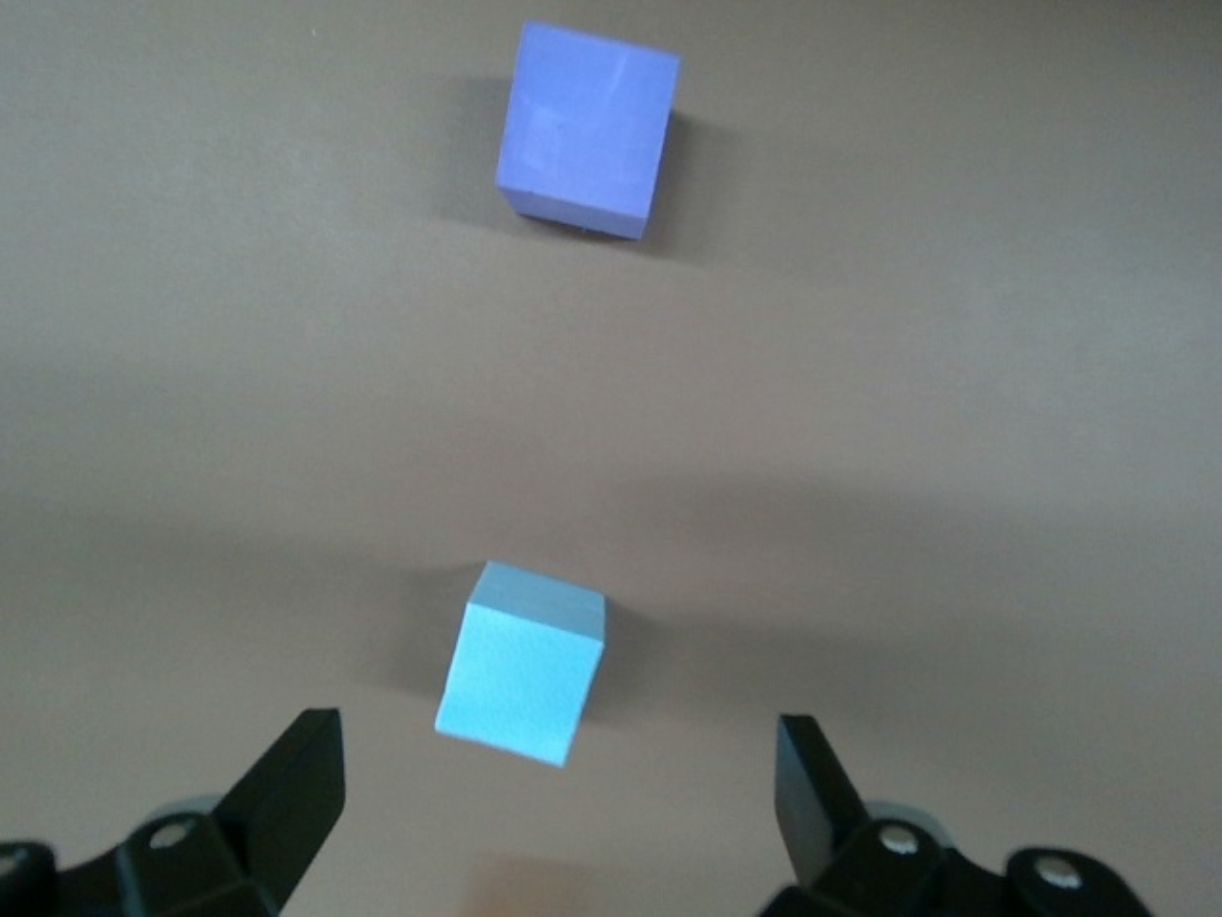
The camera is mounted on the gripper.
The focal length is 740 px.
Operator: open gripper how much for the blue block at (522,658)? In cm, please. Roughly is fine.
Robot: 6 centimetres
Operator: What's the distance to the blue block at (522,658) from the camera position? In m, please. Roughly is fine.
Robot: 0.31 metres
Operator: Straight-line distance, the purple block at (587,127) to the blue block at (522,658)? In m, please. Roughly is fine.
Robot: 0.21 metres
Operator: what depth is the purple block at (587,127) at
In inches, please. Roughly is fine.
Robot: 11 inches
